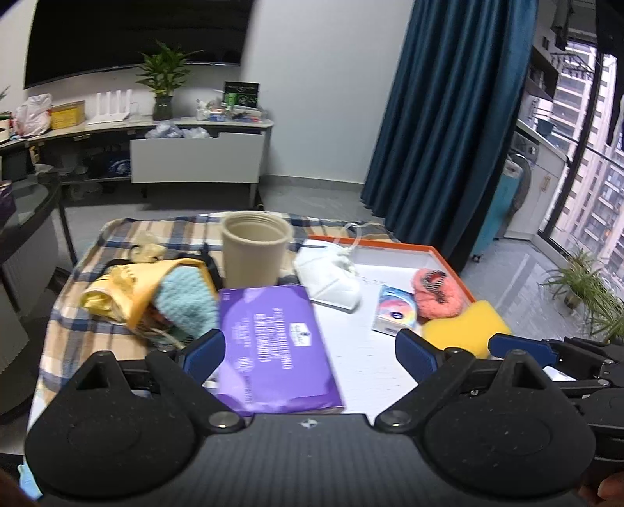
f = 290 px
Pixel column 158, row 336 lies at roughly 27.8 centimetres from the camera.
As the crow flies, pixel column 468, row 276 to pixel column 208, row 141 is 140.3 centimetres.
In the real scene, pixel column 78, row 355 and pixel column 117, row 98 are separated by 153.8 centimetres, point to point.
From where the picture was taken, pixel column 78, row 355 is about 23.8 centimetres away.
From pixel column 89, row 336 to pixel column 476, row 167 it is 120.5 centimetres.
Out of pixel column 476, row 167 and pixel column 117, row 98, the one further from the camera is pixel column 117, row 98.
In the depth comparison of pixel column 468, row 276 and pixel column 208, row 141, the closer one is pixel column 208, row 141.
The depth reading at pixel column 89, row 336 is 26.4 centimetres.
